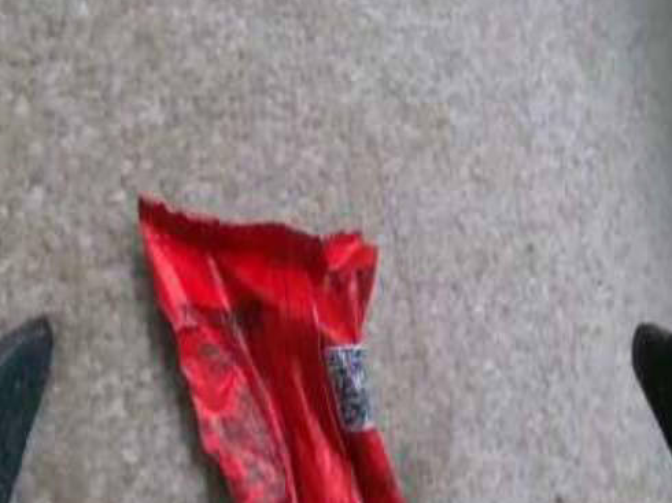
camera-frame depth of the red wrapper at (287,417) Looks like 153 millimetres.
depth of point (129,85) Looks like 167 millimetres.
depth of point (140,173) Looks like 162 millimetres.
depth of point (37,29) Looks like 155 millimetres.
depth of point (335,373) Looks like 152 millimetres.
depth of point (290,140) Looks like 198 millimetres.
